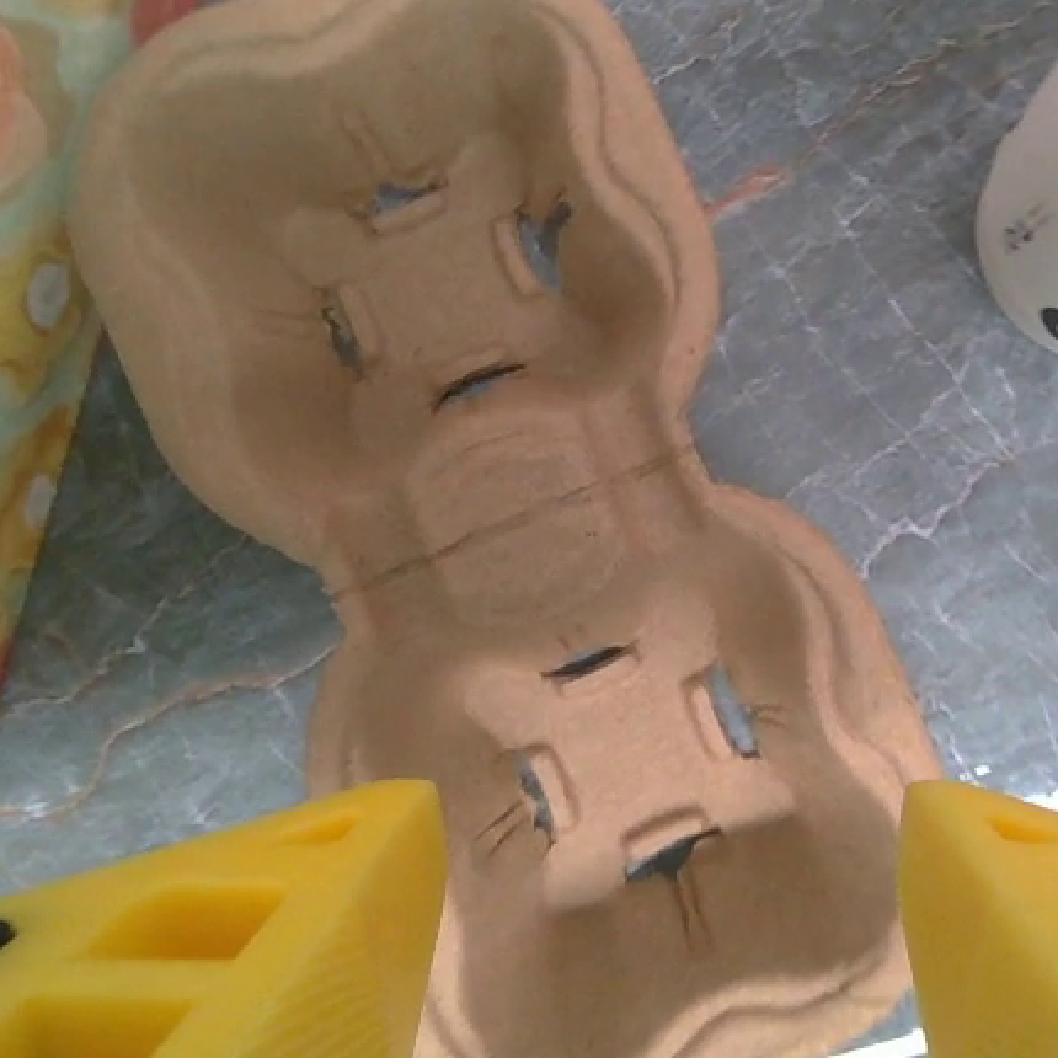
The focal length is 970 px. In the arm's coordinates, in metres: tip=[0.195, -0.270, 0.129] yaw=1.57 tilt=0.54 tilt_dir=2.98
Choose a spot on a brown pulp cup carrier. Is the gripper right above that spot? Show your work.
Brown pulp cup carrier: pixel (645, 687)
Spot straight below the gripper: (628, 673)
Error right in the picture ≈ 0.004 m
Error up in the picture ≈ -0.003 m
Picture right, in the arm's axes = (cos(yaw), sin(yaw)) = (cos(1.57), sin(1.57)) = (0.001, 1.000)
Picture up, in the arm's axes = (-sin(yaw), cos(yaw)) = (-1.000, 0.001)
Move = error right · picture right + error up · picture up = 0.004 · (0.001, 1.000) + (-0.003) · (-1.000, 0.001) = (0.003, 0.004) m
Target = tip + move = (0.195, -0.270) + (0.003, 0.004) = (0.198, -0.266) m
Length of the move = √(0.003² + 0.004²) = 0.005 m
Lined up (within 0.02 m)? 0.005 < 0.02, so yes
